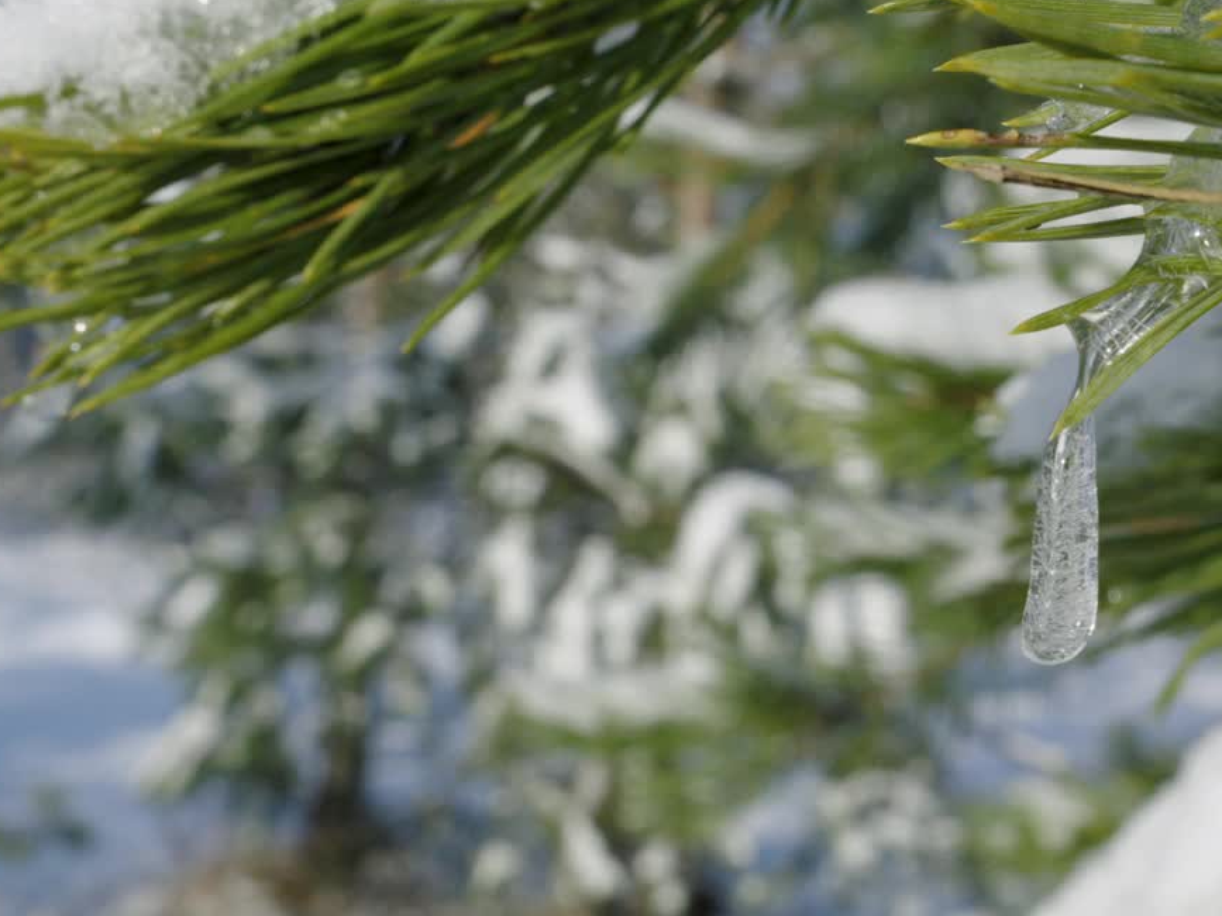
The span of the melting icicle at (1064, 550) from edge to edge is 7 mm.
